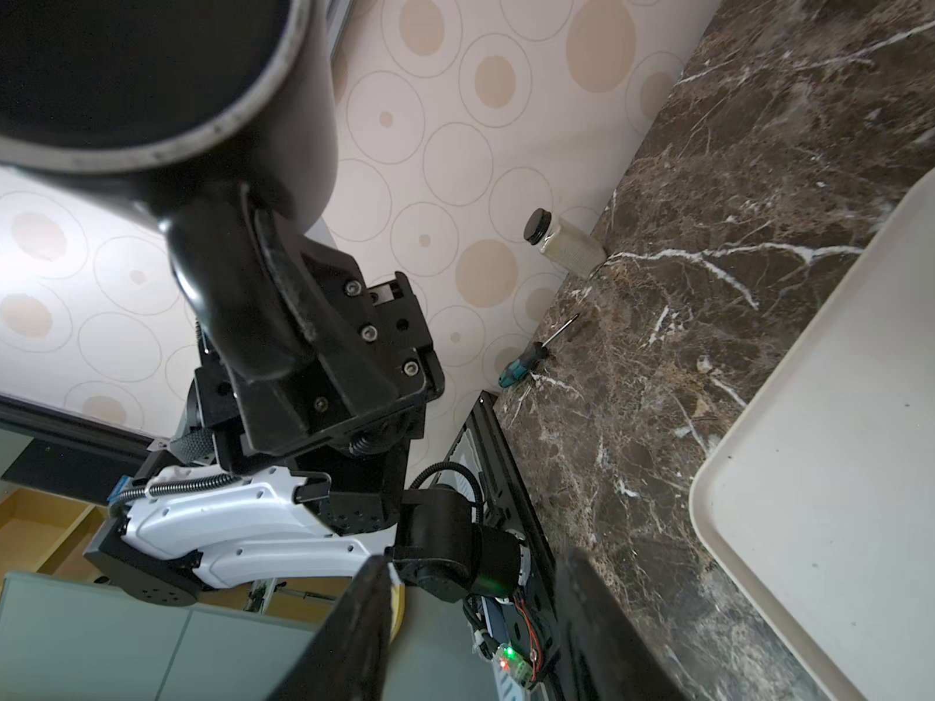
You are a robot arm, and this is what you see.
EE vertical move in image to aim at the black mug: up
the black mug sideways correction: left 0.074 metres
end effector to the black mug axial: 0.017 metres
